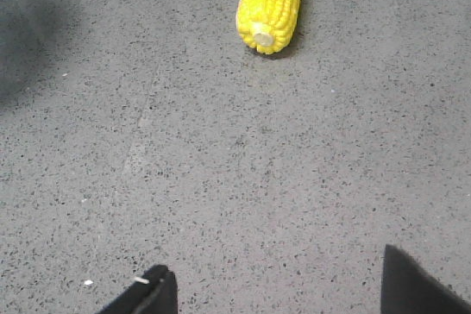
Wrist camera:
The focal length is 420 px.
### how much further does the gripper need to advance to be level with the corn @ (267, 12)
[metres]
0.279

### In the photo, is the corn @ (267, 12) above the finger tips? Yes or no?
yes

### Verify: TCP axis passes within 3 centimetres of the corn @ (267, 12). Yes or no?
no

